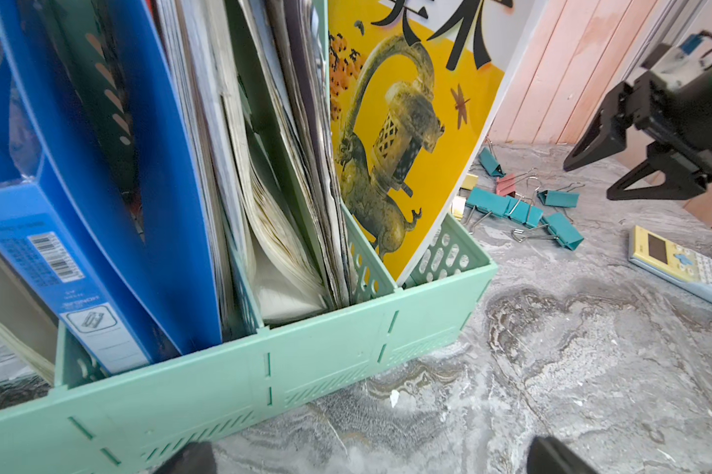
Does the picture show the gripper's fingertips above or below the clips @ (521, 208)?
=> In the picture, the gripper's fingertips are below the clips @ (521, 208).
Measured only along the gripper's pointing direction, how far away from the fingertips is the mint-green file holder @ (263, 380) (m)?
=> 0.075 m forward.
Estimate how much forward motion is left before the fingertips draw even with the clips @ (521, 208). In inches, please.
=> About 13.7 in.
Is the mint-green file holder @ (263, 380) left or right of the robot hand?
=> Left, as far as I can tell.
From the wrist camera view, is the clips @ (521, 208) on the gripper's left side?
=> no
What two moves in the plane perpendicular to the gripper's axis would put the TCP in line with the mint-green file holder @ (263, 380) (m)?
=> It's 0.059 m left and 0.050 m down in the gripper's frame.
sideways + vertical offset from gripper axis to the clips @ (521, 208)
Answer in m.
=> In the end effector's frame, pointing the fingers straight at the clips @ (521, 208) calls for a shift of 0.194 m right and 0.048 m down.
